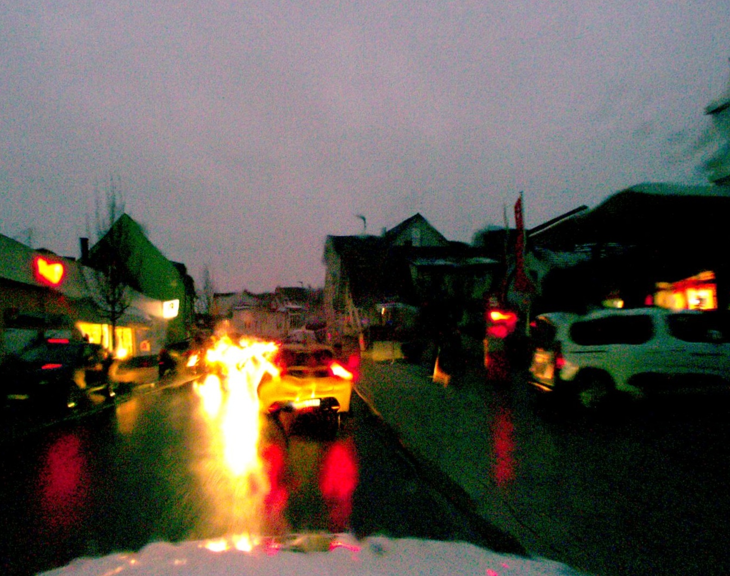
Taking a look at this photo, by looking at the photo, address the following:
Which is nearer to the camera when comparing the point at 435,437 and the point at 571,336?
the point at 435,437

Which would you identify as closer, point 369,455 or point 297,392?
point 369,455

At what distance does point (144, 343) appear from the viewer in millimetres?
30288

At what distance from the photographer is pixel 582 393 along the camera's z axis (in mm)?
9951

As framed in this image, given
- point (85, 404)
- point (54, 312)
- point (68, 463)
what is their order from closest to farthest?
point (68, 463) < point (85, 404) < point (54, 312)

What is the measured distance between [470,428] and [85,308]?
19419mm

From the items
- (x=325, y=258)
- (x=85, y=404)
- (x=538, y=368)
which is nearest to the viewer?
(x=538, y=368)

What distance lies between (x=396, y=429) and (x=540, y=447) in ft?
7.59

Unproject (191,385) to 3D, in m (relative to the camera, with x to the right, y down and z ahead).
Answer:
(-8.20, 4.51, 23.64)

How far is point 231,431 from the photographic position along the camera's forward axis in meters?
8.28

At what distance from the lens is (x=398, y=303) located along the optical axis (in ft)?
140

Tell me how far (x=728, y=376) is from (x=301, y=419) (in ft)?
24.5

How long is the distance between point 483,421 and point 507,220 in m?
17.6

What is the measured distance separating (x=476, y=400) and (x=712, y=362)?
13.2 ft

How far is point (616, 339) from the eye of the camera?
33.1 feet

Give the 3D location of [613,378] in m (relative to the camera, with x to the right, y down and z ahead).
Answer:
(4.36, 1.63, 10.03)

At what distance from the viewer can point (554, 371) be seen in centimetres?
1027

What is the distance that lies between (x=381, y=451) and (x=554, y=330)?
4814mm

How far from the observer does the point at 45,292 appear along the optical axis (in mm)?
18663

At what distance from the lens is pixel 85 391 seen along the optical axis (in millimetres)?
12059

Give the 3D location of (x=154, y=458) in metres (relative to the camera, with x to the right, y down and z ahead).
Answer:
(-2.78, 2.22, 6.50)

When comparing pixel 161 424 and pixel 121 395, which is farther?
pixel 121 395

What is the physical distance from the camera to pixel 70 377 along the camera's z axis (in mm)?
11170
